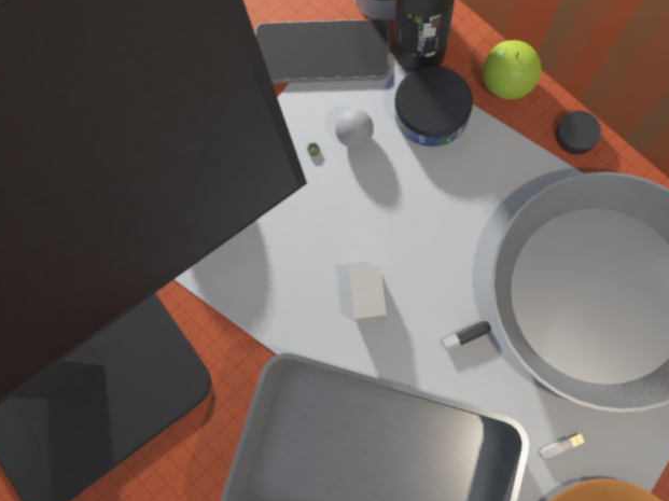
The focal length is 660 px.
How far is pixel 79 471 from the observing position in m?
0.679

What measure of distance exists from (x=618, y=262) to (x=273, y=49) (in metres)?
0.452

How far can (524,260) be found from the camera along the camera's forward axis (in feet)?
2.289

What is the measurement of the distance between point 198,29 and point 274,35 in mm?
470

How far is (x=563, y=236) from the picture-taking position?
2.297 ft

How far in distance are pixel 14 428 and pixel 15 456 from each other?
28 millimetres

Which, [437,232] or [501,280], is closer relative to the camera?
[501,280]

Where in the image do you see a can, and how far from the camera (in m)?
(432, 106), 0.711 m

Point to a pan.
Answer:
[623, 302]

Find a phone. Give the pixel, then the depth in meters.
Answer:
(325, 50), 0.764 meters

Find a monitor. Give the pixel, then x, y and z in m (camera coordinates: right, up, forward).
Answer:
(91, 190), at (-0.138, 0.034, 0.385)

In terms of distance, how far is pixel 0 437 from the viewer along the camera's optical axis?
692 mm

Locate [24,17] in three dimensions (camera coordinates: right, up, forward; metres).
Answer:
(-0.117, 0.088, 0.256)

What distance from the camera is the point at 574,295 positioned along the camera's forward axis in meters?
0.685

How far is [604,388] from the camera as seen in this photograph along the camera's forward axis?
655mm

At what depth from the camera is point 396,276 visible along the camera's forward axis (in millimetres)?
708

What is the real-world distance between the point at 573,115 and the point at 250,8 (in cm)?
39.6

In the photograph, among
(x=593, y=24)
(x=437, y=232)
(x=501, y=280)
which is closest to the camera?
(x=501, y=280)

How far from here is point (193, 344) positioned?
0.709 metres

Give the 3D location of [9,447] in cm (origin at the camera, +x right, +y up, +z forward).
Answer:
(-32.8, -19.9, 69.0)
